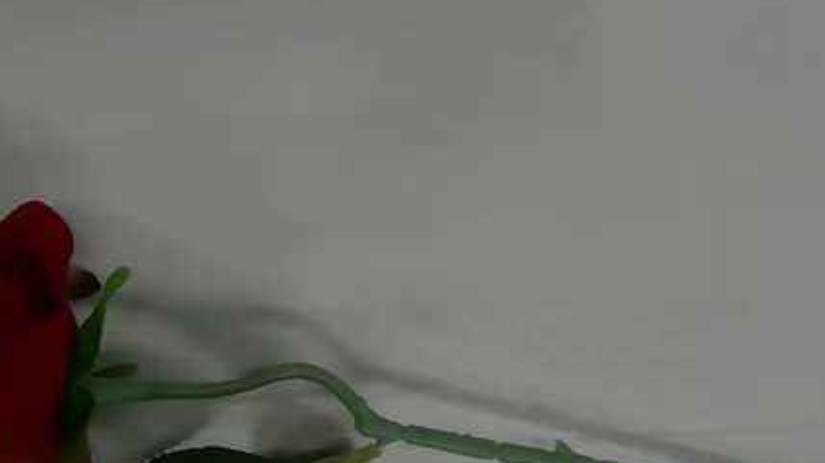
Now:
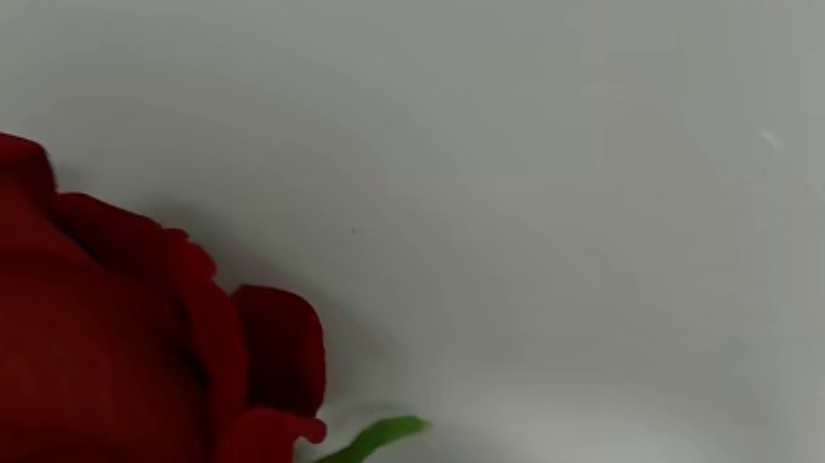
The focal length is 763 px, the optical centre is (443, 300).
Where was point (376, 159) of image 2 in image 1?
out of view
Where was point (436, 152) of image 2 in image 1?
out of view
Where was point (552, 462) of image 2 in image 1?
[209, 155]
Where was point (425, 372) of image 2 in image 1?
[108, 120]
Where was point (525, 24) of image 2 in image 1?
out of view
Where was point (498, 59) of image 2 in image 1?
out of view
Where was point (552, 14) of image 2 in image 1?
out of view
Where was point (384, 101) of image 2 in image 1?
out of view
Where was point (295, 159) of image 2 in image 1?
out of view
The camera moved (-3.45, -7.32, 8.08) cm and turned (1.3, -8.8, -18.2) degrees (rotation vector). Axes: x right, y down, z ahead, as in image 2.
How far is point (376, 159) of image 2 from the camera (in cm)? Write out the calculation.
Same point in image 1: out of view, so can't triangulate
Depth by eye ≈ 11.2 cm
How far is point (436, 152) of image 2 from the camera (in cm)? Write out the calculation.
Same point in image 1: out of view, so can't triangulate
Depth by eye ≈ 11.0 cm
